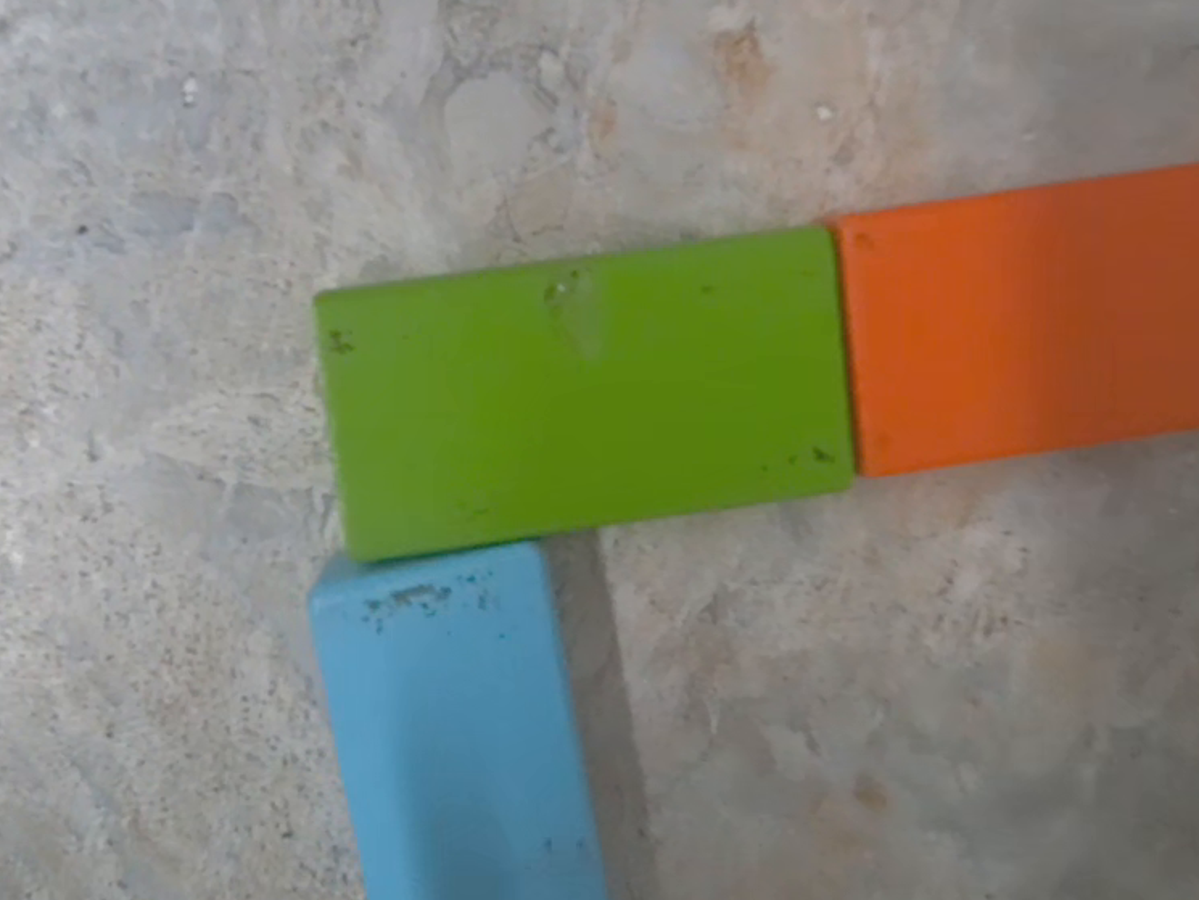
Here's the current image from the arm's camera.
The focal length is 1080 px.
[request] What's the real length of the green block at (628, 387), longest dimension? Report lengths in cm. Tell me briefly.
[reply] 6.1cm or so.
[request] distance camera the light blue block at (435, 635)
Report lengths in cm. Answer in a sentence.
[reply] It's roughly 13.0cm from the lens.
